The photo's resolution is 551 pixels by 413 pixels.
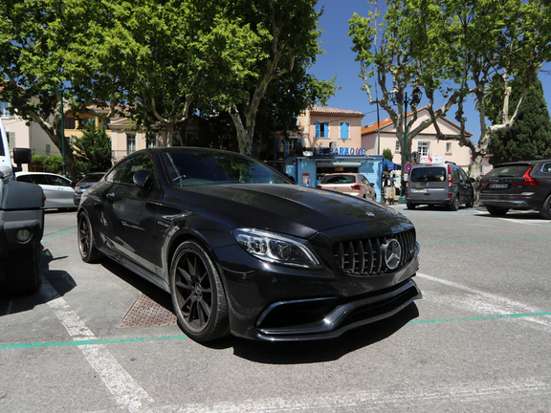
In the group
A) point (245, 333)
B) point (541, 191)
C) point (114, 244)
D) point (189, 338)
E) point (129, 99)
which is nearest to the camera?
point (245, 333)

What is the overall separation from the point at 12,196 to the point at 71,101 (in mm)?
20361

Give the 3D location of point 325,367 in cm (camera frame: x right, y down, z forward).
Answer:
(32, 102, 261)

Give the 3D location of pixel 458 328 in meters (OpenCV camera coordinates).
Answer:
(1.45, 0.97, 3.29)

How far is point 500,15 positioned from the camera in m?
20.7

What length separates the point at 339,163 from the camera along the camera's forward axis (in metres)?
34.9

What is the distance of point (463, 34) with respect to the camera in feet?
71.0

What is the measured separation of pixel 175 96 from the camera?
21.7 meters

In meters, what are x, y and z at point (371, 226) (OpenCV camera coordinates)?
(0.67, 0.14, 2.88)

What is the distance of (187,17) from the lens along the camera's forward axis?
1727 cm

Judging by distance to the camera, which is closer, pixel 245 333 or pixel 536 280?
pixel 245 333

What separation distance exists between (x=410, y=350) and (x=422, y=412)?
752 millimetres

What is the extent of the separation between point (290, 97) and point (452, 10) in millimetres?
11644

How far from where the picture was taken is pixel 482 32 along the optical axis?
2059cm

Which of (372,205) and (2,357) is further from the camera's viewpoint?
(372,205)

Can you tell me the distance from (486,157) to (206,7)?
58058 mm

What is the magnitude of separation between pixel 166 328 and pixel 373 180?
110ft

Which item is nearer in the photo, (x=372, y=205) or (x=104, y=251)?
(x=372, y=205)

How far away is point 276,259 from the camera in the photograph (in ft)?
8.20

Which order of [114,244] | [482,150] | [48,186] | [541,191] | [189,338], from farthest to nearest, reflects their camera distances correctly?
[482,150] → [48,186] → [541,191] → [114,244] → [189,338]

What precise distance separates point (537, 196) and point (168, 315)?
1143 centimetres

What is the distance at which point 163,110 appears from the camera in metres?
23.2

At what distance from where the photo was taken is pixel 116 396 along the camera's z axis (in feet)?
7.34
